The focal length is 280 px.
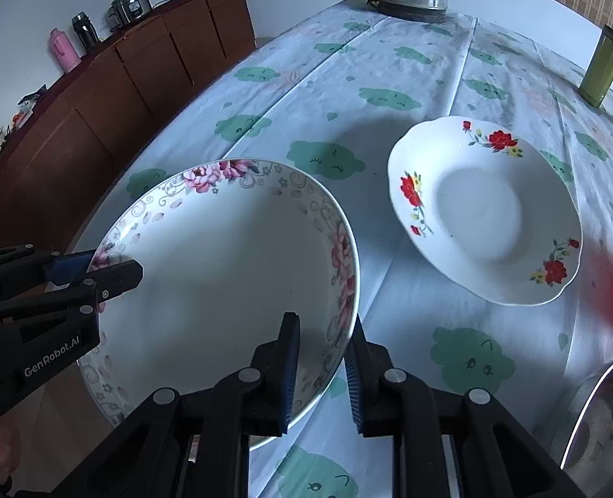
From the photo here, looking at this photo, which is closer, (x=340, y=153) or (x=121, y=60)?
(x=340, y=153)

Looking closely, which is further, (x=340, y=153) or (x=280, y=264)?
(x=340, y=153)

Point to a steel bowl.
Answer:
[607,418]

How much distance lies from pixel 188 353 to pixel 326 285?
89 millimetres

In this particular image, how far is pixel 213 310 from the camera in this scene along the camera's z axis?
0.156 m

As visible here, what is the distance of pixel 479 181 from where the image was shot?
209 mm

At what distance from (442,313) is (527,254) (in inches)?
3.60

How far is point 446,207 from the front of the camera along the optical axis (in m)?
0.202

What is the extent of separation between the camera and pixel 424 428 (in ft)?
0.174

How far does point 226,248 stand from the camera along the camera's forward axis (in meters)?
0.172

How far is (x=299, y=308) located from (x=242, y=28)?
2576mm

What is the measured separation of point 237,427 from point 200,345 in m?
0.100

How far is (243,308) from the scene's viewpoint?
153 mm

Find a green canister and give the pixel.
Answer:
(602,67)

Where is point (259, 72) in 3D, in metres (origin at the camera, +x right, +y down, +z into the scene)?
(-0.069, -0.247, 0.333)

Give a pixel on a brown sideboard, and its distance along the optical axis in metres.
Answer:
(109, 85), 1.152 metres

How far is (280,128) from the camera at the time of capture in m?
0.267

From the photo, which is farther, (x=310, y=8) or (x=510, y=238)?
(x=310, y=8)

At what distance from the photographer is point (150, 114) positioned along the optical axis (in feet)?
5.061

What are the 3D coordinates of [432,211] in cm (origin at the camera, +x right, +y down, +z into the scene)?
(9.6, -2.9, 19.9)
